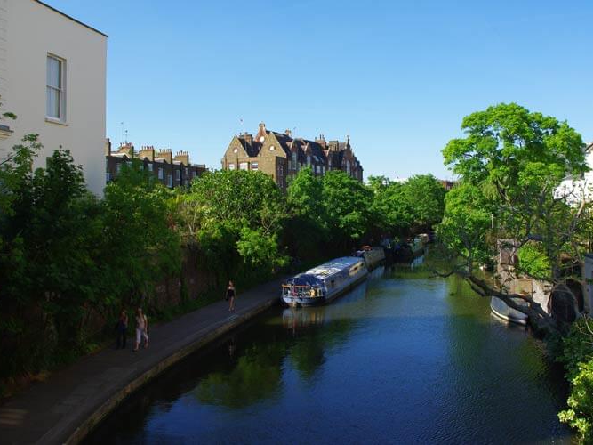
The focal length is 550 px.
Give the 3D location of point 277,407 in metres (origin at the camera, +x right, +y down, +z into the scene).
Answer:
(-0.51, 5.03, 15.13)

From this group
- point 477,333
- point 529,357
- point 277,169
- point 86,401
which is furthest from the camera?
point 277,169

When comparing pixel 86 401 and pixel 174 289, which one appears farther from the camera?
pixel 174 289

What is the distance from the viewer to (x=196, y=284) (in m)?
28.1

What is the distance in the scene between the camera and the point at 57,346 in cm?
1596

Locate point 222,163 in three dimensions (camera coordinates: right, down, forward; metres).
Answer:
(-9.87, -7.93, 74.62)

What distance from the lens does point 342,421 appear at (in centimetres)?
1412

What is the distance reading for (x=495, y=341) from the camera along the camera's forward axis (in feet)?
73.4

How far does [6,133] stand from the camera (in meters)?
14.5

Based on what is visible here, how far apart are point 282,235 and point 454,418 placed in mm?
27007

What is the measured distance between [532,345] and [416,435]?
1023cm

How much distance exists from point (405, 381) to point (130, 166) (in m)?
11.4

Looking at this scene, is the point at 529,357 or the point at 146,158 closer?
the point at 529,357

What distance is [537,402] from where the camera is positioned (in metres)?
15.2

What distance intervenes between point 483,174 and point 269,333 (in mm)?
16170

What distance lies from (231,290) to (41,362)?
40.8 feet

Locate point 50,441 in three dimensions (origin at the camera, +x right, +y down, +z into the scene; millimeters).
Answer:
(-4809, 4283, 10993)

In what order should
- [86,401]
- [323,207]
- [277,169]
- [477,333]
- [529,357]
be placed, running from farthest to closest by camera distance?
[277,169] > [323,207] > [477,333] > [529,357] > [86,401]

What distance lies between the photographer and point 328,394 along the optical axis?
1620cm

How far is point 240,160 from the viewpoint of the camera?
7322cm

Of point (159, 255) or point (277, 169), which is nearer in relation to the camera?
point (159, 255)

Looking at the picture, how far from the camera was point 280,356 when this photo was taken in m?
20.8

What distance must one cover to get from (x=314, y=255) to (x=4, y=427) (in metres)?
37.7
